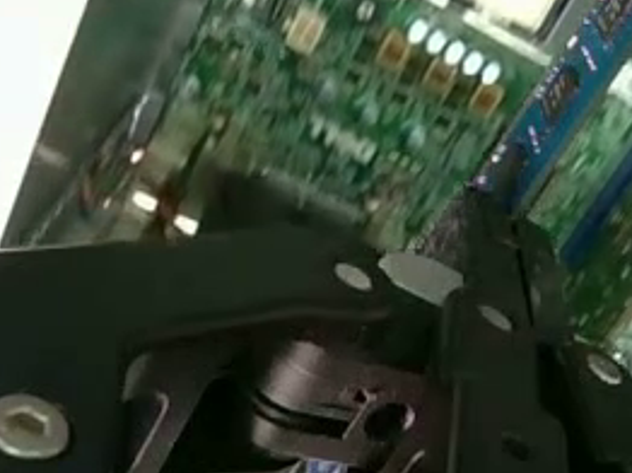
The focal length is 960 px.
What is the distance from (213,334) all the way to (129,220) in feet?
0.771

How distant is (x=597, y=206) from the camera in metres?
0.355

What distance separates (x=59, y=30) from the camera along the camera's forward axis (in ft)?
0.677

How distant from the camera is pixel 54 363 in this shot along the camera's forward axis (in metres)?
0.084

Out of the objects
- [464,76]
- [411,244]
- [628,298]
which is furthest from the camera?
[411,244]

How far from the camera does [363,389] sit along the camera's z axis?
0.370 ft

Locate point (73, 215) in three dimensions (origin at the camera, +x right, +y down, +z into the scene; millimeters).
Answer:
(-72, -6, 299)

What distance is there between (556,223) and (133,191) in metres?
0.158

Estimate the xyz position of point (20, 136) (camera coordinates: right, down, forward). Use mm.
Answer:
(-64, -21, 218)

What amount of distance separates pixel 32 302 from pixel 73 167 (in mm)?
205

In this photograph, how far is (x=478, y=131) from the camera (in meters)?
0.354

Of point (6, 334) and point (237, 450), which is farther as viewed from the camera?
point (237, 450)

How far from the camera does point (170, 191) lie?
1.101 feet

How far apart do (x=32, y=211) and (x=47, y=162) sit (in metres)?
0.017

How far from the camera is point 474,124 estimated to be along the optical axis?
353 mm

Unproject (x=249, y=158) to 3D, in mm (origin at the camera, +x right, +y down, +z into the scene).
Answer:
(-24, -29, 369)

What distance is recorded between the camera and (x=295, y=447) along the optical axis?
0.372 ft

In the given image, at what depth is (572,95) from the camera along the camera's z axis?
16.2 cm

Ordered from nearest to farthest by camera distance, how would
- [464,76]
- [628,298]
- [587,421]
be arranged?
1. [587,421]
2. [628,298]
3. [464,76]

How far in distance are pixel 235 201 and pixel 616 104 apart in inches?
5.60

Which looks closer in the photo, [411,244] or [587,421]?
[587,421]

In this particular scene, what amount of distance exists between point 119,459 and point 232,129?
0.960 feet
